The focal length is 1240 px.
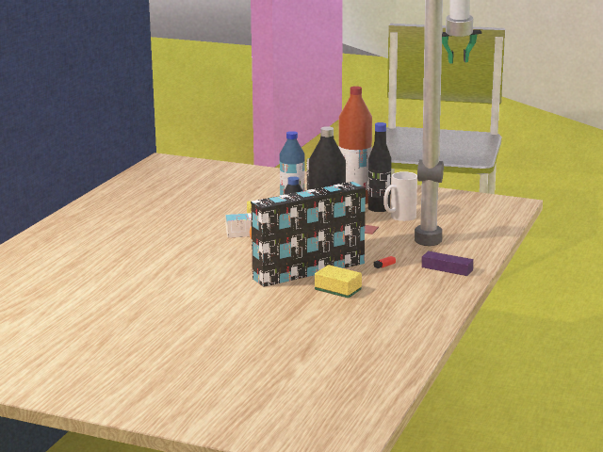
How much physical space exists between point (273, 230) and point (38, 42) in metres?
0.82

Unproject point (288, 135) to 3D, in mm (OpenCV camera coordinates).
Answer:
(-33, -239, 3252)

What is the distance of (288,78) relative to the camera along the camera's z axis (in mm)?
5674

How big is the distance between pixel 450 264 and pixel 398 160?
144.1 centimetres

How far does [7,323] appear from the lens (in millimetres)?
2623

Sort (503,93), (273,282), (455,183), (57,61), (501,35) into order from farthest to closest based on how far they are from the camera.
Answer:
(503,93)
(455,183)
(501,35)
(57,61)
(273,282)

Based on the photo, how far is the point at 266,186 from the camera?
343.7 cm

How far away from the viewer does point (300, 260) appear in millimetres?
2821

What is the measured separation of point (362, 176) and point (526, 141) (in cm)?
291.6

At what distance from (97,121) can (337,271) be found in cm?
97.8

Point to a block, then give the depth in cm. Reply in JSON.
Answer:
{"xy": [448, 263], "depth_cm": 285.8}

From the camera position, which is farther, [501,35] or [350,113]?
[501,35]

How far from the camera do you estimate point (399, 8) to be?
7459 mm

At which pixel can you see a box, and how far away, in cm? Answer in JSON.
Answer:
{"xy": [307, 233], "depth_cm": 280.8}

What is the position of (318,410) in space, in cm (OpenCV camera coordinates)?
(3.2, 33.8, 227.1)

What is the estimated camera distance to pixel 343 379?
238.3 centimetres

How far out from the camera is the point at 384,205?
3.15 meters

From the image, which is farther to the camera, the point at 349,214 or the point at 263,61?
the point at 263,61

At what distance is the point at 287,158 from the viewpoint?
128.18 inches
